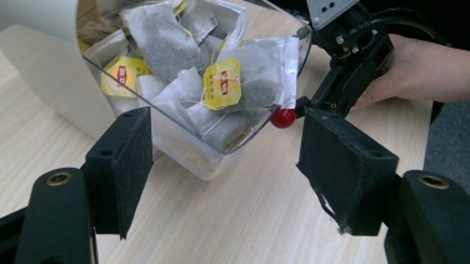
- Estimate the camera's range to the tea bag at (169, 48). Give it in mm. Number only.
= 187
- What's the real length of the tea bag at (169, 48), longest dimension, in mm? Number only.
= 52
